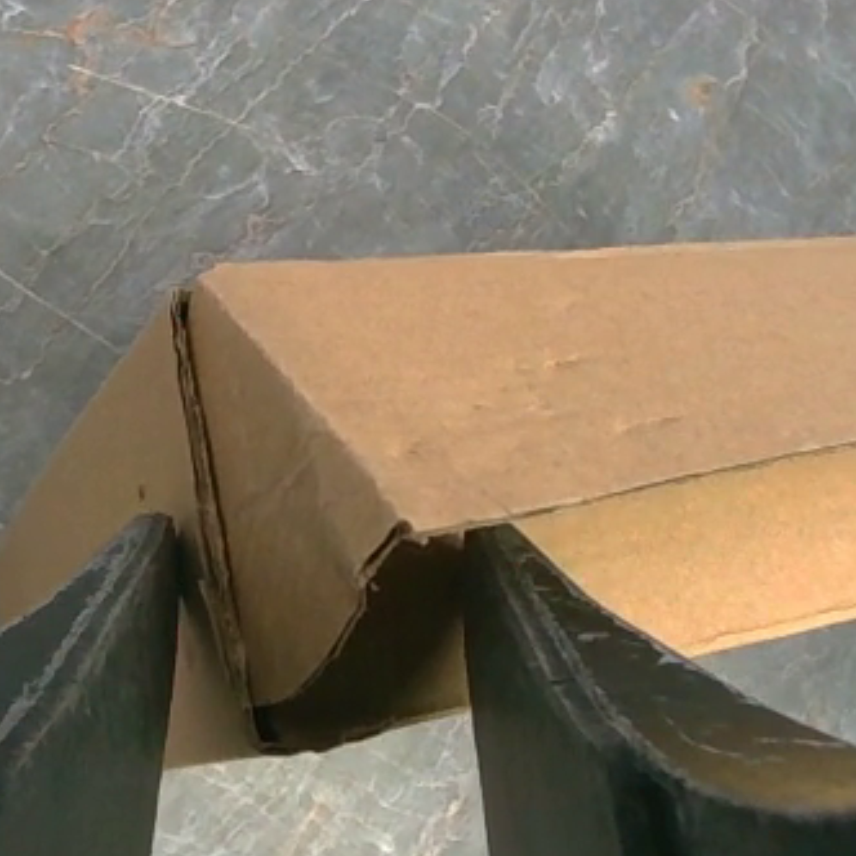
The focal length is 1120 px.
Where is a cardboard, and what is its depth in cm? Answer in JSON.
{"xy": [810, 434], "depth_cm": 13.8}
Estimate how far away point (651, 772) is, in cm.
6.9
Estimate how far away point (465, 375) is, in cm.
13.6
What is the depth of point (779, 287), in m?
0.176
